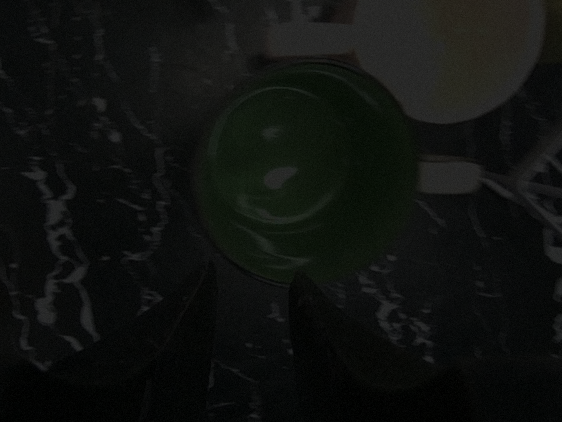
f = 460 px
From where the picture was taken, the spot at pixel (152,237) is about 0.308 metres away.
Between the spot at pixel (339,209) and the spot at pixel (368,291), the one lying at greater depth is the spot at pixel (368,291).
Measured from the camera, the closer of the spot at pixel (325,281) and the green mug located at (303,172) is the spot at pixel (325,281).
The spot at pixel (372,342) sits 0.086 metres from the camera.
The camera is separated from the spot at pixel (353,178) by 0.285 metres.
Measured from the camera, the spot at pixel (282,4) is 0.287 metres away.
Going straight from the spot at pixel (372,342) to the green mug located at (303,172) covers 0.220 metres.
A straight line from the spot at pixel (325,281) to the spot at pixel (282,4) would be 0.177 metres long.
